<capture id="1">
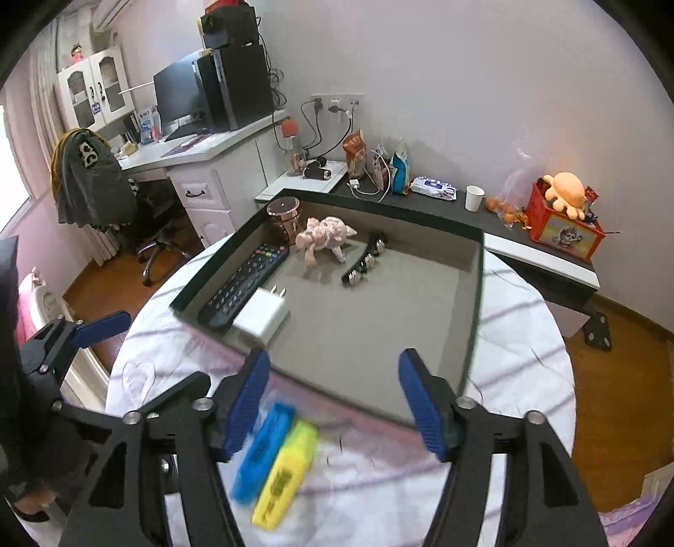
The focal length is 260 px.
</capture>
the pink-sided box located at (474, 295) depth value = 22.8 centimeters.
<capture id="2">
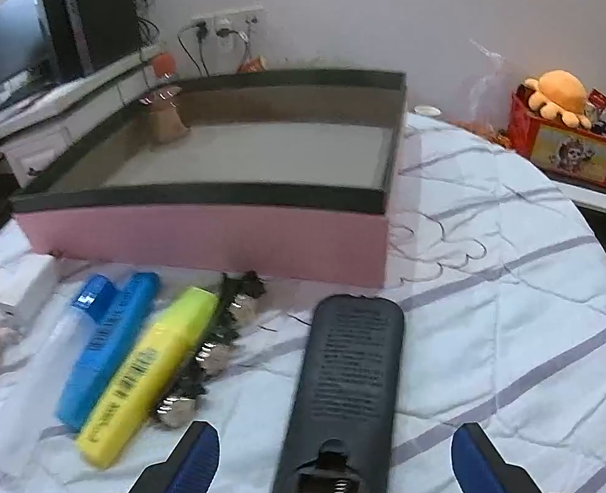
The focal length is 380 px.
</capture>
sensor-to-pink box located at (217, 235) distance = 20.7 centimeters.
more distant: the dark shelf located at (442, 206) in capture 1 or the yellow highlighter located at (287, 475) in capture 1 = The dark shelf.
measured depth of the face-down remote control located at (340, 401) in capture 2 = 14.0 centimeters.
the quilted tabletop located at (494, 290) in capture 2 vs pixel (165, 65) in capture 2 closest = The quilted tabletop located at (494, 290) in capture 2.
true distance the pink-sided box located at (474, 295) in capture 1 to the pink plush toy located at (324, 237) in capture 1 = 17.2 centimeters.
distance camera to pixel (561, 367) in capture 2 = 14.9 centimeters.
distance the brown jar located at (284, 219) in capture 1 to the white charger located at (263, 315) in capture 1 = 13.4 centimeters.
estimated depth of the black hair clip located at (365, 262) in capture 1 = 30.1 centimeters.
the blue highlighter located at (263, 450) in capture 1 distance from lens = 18.0 centimeters.
